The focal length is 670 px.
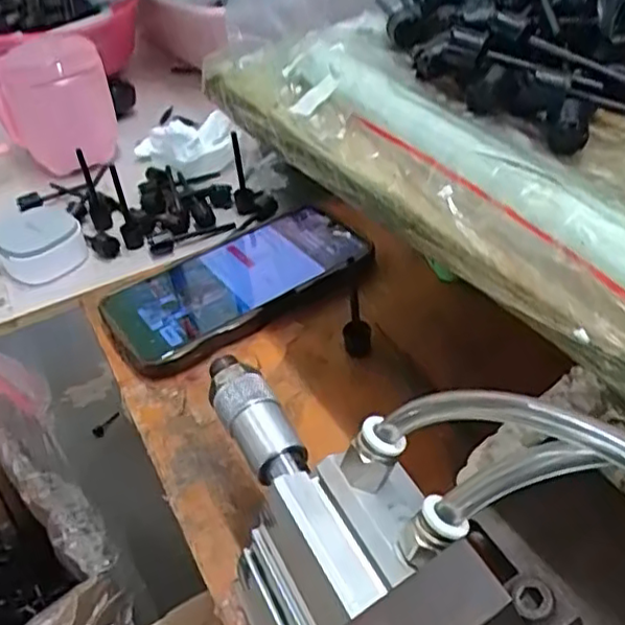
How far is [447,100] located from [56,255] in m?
0.284

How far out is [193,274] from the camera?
421 millimetres

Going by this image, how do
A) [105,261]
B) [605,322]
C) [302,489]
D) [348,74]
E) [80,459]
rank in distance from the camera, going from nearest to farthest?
[605,322], [302,489], [348,74], [105,261], [80,459]

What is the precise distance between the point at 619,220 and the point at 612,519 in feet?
0.343

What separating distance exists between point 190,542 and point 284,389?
93 mm

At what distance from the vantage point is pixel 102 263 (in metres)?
0.466

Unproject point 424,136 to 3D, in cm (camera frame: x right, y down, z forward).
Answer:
(4.2, -6.6, 24.8)

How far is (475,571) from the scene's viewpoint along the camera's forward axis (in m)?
0.166

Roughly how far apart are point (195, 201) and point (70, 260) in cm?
9.9

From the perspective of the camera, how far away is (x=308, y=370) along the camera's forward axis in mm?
367

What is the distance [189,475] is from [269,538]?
12.0 centimetres

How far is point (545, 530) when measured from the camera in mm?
234

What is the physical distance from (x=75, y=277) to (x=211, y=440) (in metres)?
0.186

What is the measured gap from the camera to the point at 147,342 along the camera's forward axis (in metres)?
0.376

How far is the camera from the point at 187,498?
31.6 centimetres

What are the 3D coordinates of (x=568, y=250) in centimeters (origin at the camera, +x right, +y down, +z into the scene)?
(7.5, -1.8, 19.6)

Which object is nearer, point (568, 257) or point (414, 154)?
point (568, 257)

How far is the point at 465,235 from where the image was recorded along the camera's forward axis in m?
0.223

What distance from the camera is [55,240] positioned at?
44.2cm

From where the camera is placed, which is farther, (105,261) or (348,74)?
(105,261)

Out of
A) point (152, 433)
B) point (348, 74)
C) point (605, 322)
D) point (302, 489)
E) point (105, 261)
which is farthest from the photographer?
point (105, 261)

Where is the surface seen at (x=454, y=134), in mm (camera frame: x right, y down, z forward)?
(50, -63, 238)

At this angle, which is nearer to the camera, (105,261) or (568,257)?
(568,257)
